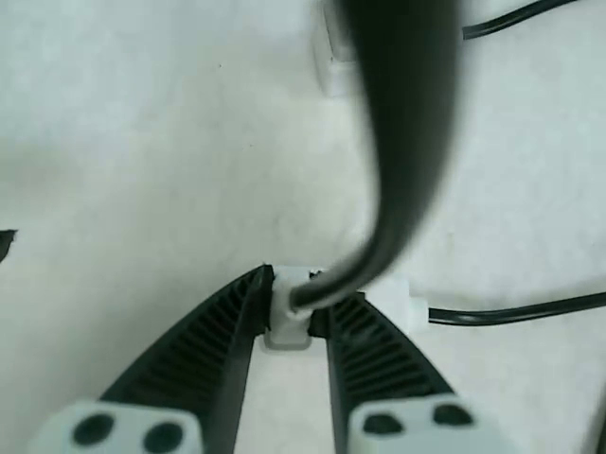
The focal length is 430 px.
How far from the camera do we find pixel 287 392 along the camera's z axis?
0.571 ft

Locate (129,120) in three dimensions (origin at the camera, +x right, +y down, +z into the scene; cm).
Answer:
(-8.0, -4.7, 18.9)

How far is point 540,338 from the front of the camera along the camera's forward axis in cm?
18.0

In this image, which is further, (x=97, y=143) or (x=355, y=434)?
(x=97, y=143)

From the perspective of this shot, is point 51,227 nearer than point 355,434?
No

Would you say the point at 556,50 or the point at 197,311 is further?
the point at 556,50

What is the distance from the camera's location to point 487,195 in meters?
0.190

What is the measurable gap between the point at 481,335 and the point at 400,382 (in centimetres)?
10.7

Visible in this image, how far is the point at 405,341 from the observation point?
0.331ft

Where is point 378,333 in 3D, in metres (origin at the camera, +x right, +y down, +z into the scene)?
(0.016, 0.026, 0.105)

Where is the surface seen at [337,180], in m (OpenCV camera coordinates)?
(0.012, -0.021, 0.191)

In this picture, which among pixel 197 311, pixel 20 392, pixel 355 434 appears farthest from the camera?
pixel 20 392

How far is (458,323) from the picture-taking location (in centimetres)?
17.5

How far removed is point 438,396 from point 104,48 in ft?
0.650

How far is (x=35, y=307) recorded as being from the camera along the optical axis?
17.7 centimetres

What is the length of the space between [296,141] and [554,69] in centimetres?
12.5

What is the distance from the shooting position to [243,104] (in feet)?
0.631

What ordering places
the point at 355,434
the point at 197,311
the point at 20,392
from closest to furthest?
the point at 355,434 → the point at 197,311 → the point at 20,392

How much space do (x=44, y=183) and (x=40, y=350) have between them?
70mm

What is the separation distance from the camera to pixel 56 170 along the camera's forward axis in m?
0.185

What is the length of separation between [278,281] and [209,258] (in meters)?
0.058

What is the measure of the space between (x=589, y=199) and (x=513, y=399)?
0.094 metres

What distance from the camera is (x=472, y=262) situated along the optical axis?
18.5 cm
